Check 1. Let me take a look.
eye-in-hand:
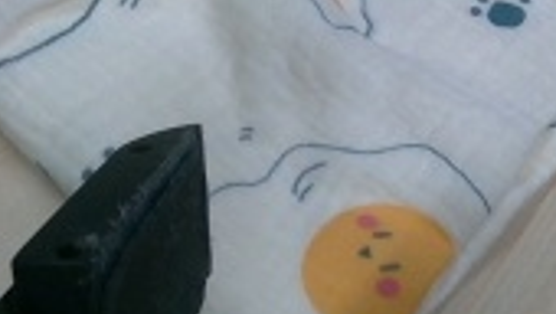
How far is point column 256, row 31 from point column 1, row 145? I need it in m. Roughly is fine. 0.07
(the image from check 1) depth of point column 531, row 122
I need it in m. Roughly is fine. 0.18
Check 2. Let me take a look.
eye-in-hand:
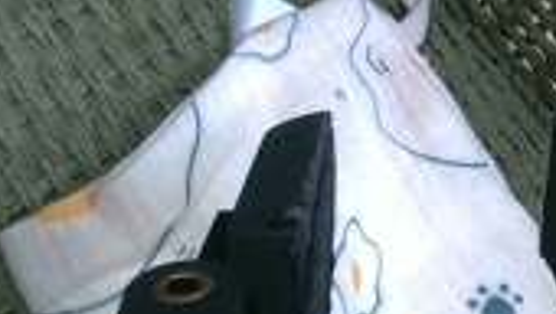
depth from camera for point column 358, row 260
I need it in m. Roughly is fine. 0.22
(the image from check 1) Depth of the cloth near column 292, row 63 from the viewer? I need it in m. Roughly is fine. 0.18
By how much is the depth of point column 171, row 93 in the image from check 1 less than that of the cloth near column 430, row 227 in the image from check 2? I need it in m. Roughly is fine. 0.04
